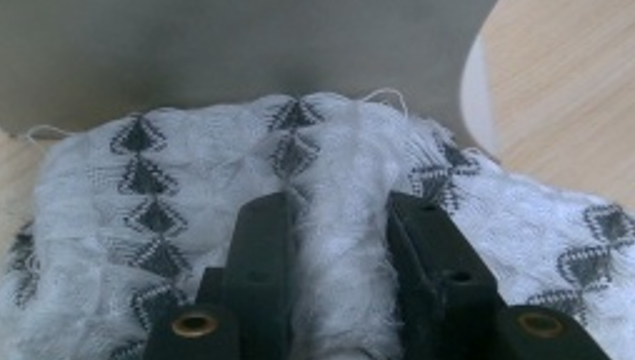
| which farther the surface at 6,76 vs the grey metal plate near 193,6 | the surface at 6,76 |
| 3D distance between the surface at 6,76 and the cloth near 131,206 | 49 mm |
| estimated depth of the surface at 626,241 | 110 mm |
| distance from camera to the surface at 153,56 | 100 mm |
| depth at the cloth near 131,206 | 105 mm |
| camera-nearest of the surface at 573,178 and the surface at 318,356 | the surface at 318,356 |
